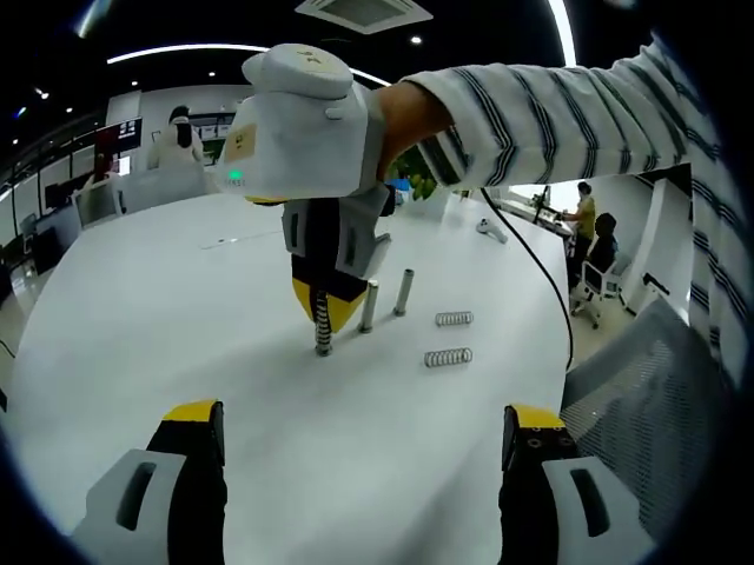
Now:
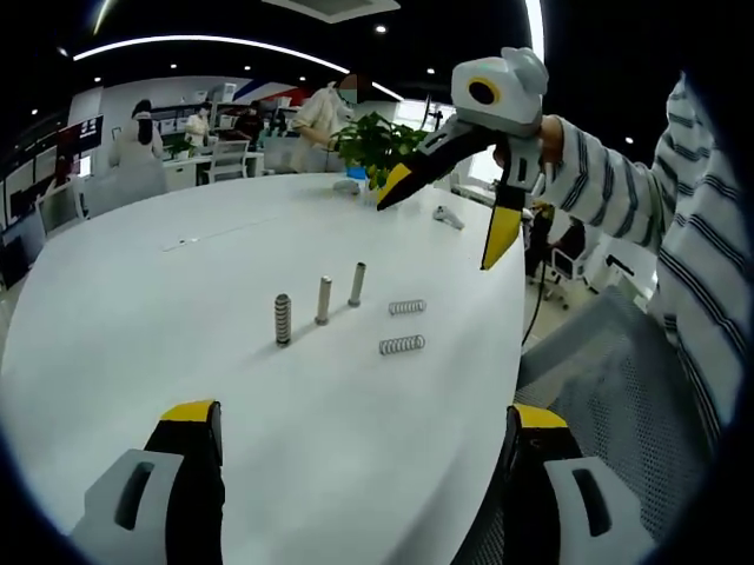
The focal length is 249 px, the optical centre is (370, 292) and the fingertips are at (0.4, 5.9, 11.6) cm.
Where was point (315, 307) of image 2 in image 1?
[359, 314]
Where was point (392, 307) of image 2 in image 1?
[439, 318]
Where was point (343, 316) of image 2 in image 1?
[388, 325]
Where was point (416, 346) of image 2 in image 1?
[463, 360]
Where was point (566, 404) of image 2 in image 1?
[610, 425]
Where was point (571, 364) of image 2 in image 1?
[617, 384]
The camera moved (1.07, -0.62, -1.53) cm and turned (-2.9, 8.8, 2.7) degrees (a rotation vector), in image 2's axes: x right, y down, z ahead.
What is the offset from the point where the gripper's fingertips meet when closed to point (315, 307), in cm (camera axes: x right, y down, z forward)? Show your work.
In image 1: (359, 314)
Lens distortion: small
Without the rotation = (359, 314) rotated by (2.9, -8.8, -2.7) degrees = (321, 303)
Disparity in x = 321 - 315 = 6 px, too small to triangulate
Estimated depth ≈ 30.5 cm
Right of the camera ≈ -6.9 cm
Down from the camera ≈ 1.8 cm
From the fingertips = (right, down, depth) - fingertips = (-6.9, 1.8, 30.5) - (0.4, 5.9, 11.6) = (-7.3, -4.1, 18.9) cm
Between the fingers? no
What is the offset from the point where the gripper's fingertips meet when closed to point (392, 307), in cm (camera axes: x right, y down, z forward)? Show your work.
In image 1: (439, 318)
Lens distortion: small
Without the rotation = (439, 318) rotated by (2.9, -8.8, -2.7) degrees = (400, 302)
Disparity in x = 400 - 392 = 8 px, too small to triangulate
Estimated depth ≈ 32.2 cm
Right of the camera = (x - centre x) · depth / focal length = (392 - 370) · 32.2 / 249 = 2.8 cm
Down from the camera = (y - centre y) · depth / focal length = (307 - 292) · 32.2 / 249 = 1.9 cm
From the fingertips = (right, down, depth) - fingertips = (2.8, 1.9, 32.2) - (0.4, 5.9, 11.6) = (2.4, -4.0, 20.6) cm
Between the fingers? no
